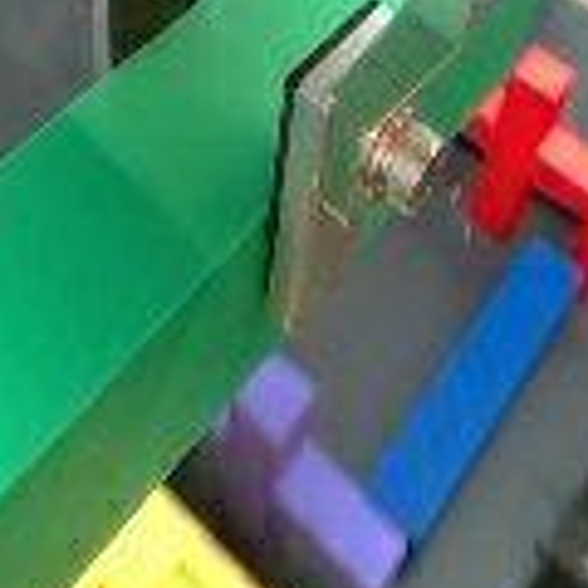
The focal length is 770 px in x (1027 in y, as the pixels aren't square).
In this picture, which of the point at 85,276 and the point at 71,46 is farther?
the point at 71,46

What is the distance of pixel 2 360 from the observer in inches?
4.69

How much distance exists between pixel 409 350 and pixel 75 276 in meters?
0.41

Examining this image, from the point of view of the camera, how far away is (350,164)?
0.426 feet

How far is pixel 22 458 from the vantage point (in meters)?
0.11

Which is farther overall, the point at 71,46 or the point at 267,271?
the point at 71,46

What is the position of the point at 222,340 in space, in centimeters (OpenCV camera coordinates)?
(-1.4, 0.7, 15.2)

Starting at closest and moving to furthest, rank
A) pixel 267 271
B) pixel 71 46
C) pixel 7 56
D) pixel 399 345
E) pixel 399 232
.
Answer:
pixel 267 271 → pixel 7 56 → pixel 71 46 → pixel 399 345 → pixel 399 232

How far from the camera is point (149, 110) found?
0.15 m

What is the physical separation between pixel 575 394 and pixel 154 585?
301 mm

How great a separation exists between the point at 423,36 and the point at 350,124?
1.6cm

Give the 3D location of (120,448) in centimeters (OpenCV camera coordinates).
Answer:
(-3.1, 2.1, 13.4)

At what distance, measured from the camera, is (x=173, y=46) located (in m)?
0.16

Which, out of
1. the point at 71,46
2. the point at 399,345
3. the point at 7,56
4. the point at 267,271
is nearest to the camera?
the point at 267,271

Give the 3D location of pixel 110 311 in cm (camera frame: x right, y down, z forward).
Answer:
(-3.1, 0.2, 12.8)

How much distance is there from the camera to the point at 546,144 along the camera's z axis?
0.54 m

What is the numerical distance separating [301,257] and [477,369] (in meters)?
0.35

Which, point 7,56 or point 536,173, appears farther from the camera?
point 536,173

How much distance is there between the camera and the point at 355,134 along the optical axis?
0.13 m

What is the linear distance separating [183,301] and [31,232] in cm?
2.9

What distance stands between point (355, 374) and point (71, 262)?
1.280 ft

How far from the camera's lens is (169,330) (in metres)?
0.13

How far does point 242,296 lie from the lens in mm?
151
